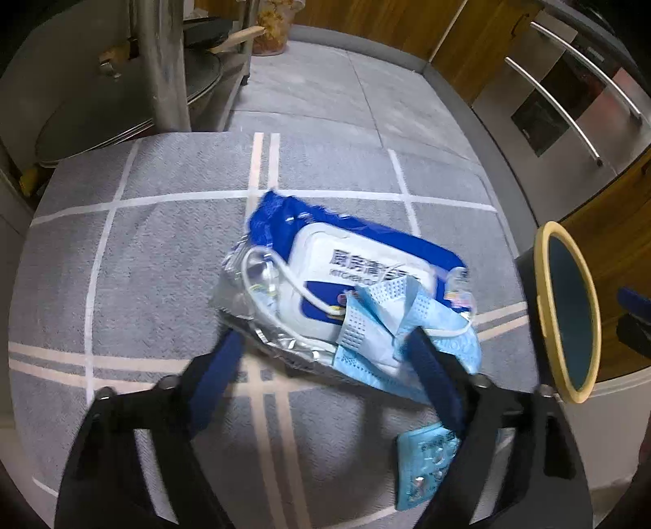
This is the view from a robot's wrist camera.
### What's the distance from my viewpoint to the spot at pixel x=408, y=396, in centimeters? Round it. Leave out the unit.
11

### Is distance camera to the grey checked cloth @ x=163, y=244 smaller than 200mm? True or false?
True

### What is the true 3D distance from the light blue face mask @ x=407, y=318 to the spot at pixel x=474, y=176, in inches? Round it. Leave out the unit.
10

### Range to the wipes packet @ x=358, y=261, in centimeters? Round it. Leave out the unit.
14

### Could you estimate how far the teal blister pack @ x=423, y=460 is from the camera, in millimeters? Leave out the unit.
120

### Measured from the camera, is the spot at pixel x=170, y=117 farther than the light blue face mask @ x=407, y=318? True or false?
True

